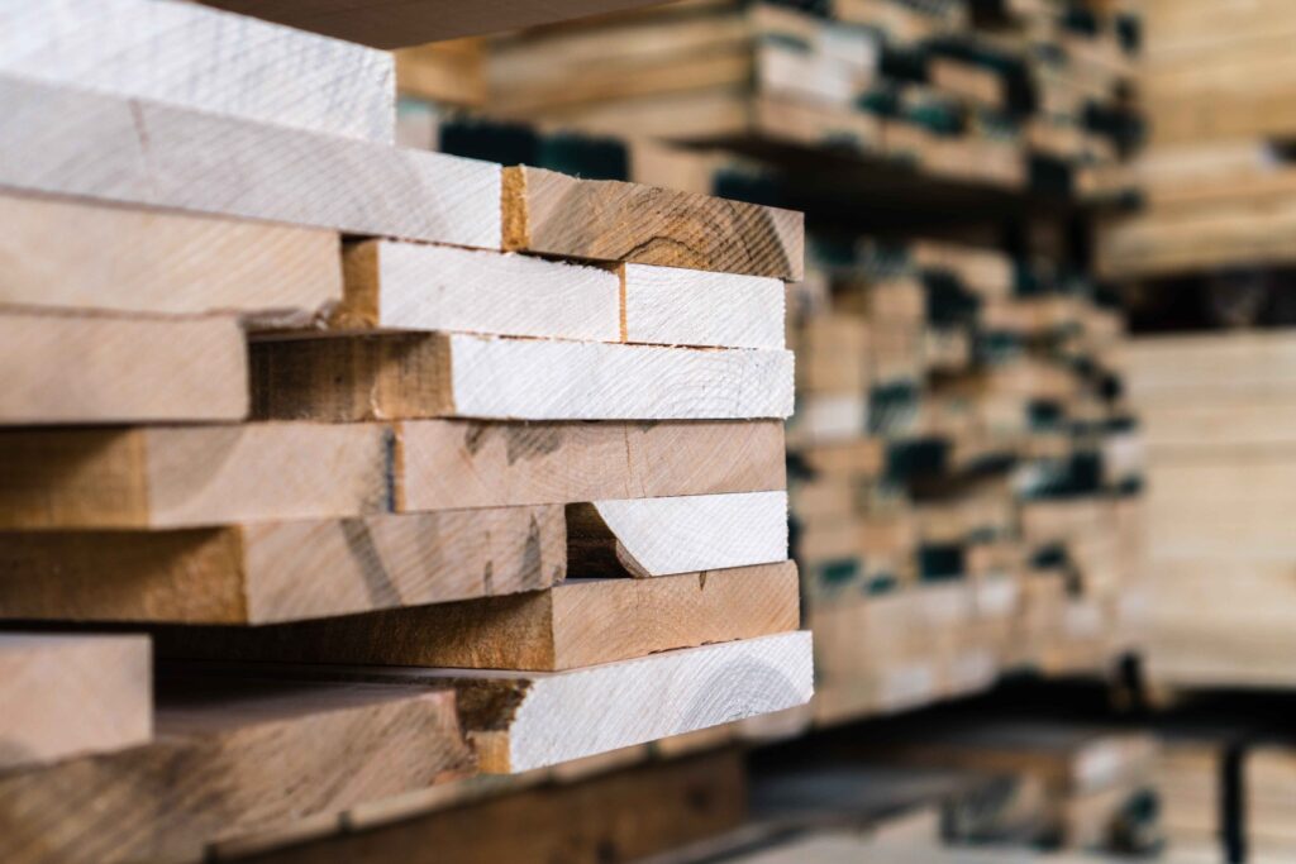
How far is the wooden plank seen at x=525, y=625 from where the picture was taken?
The camera is 109.3 cm from the wooden plank seen at x=525, y=625.
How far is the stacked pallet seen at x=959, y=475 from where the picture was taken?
The camera is 276.1 cm from the stacked pallet seen at x=959, y=475.
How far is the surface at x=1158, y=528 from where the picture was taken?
The camera is 299.0 cm from the surface at x=1158, y=528.
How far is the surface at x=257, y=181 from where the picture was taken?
The camera is 99.3 cm from the surface at x=257, y=181.
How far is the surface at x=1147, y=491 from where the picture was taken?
The camera is 300.4 cm from the surface at x=1147, y=491.
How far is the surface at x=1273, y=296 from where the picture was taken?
The camera is 294.0 cm from the surface at x=1273, y=296.
